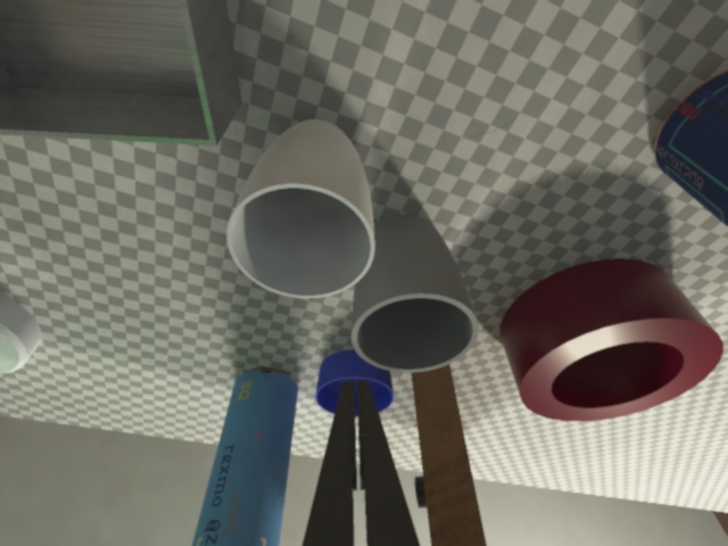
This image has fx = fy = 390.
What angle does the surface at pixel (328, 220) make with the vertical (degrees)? 8 degrees
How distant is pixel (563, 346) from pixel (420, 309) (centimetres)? 8.3 cm
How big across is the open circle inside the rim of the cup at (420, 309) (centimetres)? 5.3 cm
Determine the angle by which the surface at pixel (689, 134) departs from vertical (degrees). 0 degrees
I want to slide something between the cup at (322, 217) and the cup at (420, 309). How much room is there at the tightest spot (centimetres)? 1.9 cm
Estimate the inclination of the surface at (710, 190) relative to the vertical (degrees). 0 degrees
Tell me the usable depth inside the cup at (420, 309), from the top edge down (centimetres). 6.5 cm
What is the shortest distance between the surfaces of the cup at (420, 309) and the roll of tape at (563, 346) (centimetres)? 6.4 cm
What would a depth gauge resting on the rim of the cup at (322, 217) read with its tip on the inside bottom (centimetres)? 6.8 cm
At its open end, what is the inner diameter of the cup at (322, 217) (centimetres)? 4.8 cm
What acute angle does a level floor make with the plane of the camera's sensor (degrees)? 43 degrees
